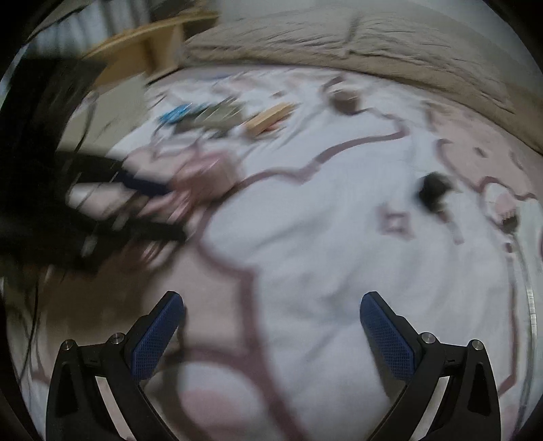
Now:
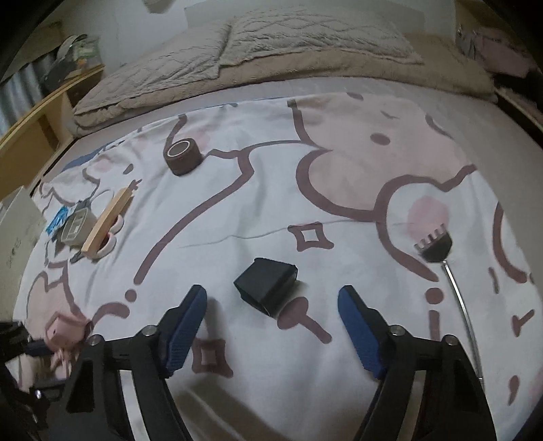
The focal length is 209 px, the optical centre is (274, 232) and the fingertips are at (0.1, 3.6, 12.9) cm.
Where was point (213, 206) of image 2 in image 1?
[381, 141]
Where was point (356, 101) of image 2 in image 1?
[468, 120]
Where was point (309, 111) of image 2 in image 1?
[437, 113]
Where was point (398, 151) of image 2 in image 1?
[492, 164]
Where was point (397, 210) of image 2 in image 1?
[491, 193]
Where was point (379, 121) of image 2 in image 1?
[482, 141]
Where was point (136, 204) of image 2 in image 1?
[303, 117]
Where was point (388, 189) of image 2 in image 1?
[486, 180]
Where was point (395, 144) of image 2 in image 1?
[490, 160]
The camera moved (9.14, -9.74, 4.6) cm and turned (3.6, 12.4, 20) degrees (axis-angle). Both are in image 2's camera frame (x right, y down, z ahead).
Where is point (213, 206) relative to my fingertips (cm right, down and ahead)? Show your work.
Same point in image 1: (381, 141)
Lens distortion: too large to triangulate
Depth ≈ 18.1 cm
Right of the camera ≈ -5.4 cm
Down from the camera ≈ -2.4 cm
Offset = (right, down, depth) − fingertips = (-5.4, -2.4, 18.1) − (0.1, 3.6, 12.9) = (-5.5, -6.0, 5.2) cm
Between the fingers? no
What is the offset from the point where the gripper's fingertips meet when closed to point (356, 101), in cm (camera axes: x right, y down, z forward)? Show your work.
Same point in image 1: (468, 120)
Lens distortion: too large to triangulate
Depth ≈ 22.4 cm
Right of the camera ≈ 11.1 cm
Down from the camera ≈ -17.7 cm
Offset = (right, down, depth) − fingertips = (11.1, -17.7, 22.4) − (0.1, 3.6, 12.9) = (11.0, -21.3, 9.5) cm
Between the fingers? no
